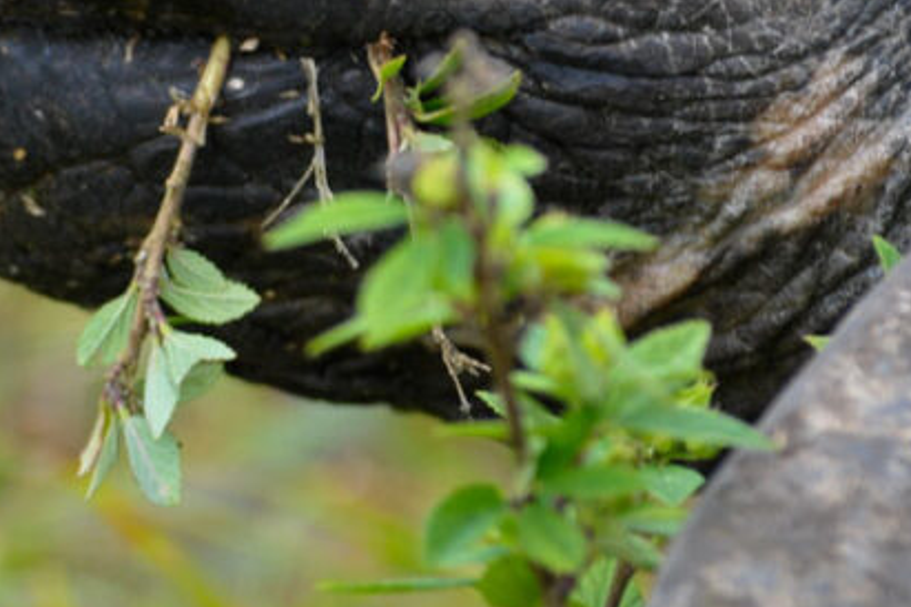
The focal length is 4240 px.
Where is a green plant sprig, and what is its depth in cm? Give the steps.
Pixel: (156, 317)
Opposite edges: (134, 481), (222, 36)
Size in pixels = sqrt((222 - 134)**2 + (481 - 36)**2) = 454 px
Actual size ~ 5.3 cm
Distance from the camera = focal length * actual size / size in pixels = 4240 * 5.3 / 454 = 49.5 cm
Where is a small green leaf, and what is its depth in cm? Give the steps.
Pixel: (692, 426)
Opposite edges: (617, 417), (774, 444)
Size in pixels = sqrt((774 - 617)**2 + (444 - 417)**2) = 159 px
Actual size ~ 1.7 cm
Distance from the camera = focal length * actual size / size in pixels = 4240 * 1.7 / 159 = 45.3 cm
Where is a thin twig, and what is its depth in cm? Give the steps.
Pixel: (167, 211)
Opposite edges: (111, 402), (220, 34)
Size in pixels = sqrt((220 - 111)**2 + (402 - 34)**2) = 384 px
Actual size ~ 4.6 cm
Distance from the camera = focal length * actual size / size in pixels = 4240 * 4.6 / 384 = 50.8 cm
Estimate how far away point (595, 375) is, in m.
0.433
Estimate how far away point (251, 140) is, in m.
0.534
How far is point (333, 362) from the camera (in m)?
0.571
